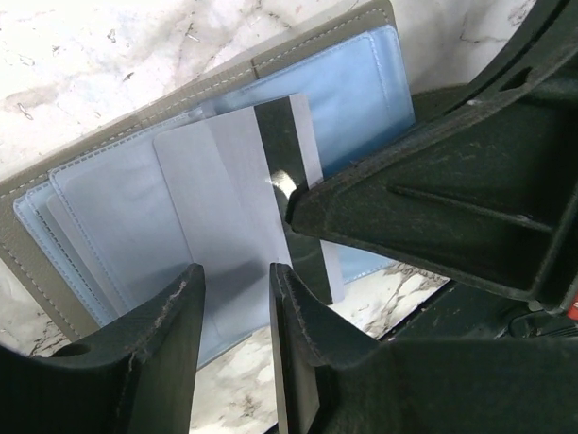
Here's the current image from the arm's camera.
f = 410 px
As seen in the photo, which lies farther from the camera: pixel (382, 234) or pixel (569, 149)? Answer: Pixel (382, 234).
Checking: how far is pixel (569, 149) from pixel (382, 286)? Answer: Roughly 113 mm.
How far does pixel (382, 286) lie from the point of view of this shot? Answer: Roughly 215 mm.
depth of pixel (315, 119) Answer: Roughly 149 mm.
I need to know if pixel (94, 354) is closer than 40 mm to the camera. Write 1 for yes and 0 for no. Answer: 0
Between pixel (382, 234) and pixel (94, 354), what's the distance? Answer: Roughly 103 mm.
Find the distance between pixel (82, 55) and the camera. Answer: Roughly 119 mm.
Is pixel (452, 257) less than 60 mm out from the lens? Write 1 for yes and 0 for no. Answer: 0
